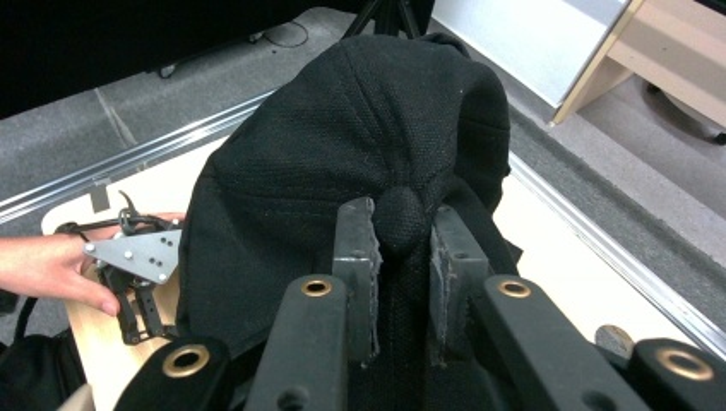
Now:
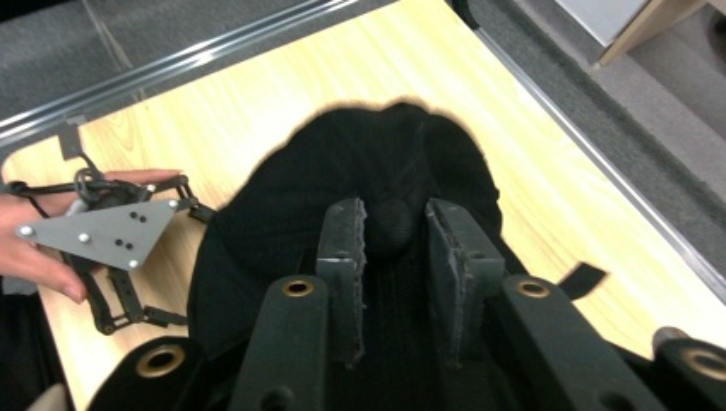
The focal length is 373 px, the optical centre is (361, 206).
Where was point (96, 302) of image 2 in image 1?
[127, 316]
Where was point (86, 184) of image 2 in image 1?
[127, 219]
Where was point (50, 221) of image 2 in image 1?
[104, 242]
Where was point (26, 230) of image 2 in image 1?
[90, 247]
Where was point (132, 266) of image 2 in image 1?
[161, 279]
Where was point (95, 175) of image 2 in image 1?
[132, 213]
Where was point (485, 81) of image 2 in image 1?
hidden
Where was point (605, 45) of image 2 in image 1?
[555, 106]
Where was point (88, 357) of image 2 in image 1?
[111, 373]
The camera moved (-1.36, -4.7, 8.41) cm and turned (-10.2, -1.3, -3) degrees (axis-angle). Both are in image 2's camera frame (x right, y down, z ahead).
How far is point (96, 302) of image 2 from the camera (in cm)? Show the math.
Match in image 1: (127, 316)
Lens distortion: small
With the camera's turn undone = (127, 316) rotated by (10.2, 1.3, 3) degrees = (142, 234)
Disparity in y = 234 - 302 = -68 px
Pixels from centre = 234 - 206 = 28 px
Depth = (focal length × move down - pixels from centre × move ahead) / disparity = (373 × (-4.7) - 28 × 8.41) / (-68) = (-1753.1 - 235.48) / (-68) = -1988.58 / (-68) = 29.2 cm
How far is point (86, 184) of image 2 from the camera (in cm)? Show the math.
Match in image 1: (127, 219)
Lens distortion: small
With the camera's turn undone = (127, 219) rotated by (10.2, 1.3, 3) degrees = (137, 140)
Disparity in x = 137 - 86 = 51 px
Pixels from centre = 137 - 361 = -224 px
Depth = (focal length × move right - pixels from centre × move ahead) / disparity = (373 × (-1.36) - (-224) × 8.41) / 51 = (-507.28 - (-1883.84)) / 51 = 1376.56 / 51 = 27.0 cm
